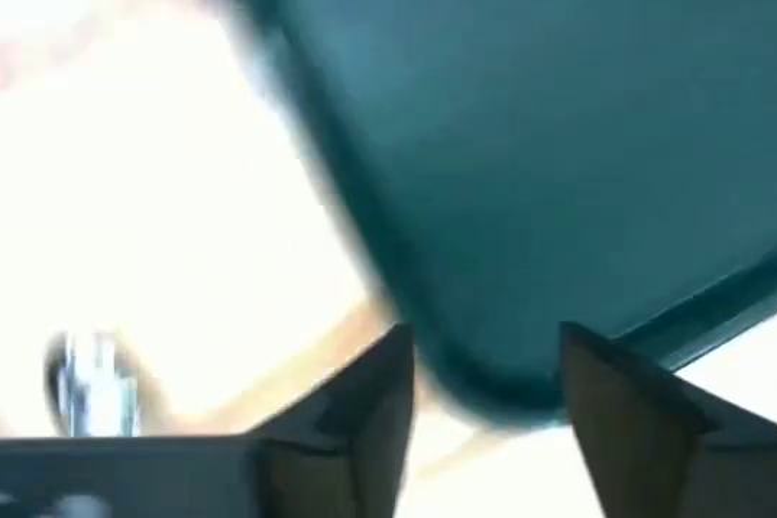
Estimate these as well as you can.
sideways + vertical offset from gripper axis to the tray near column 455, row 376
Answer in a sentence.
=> Move the gripper 0.2 inches to the left and 2.9 inches down.
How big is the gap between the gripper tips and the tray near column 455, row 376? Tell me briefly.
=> 4.7 inches.
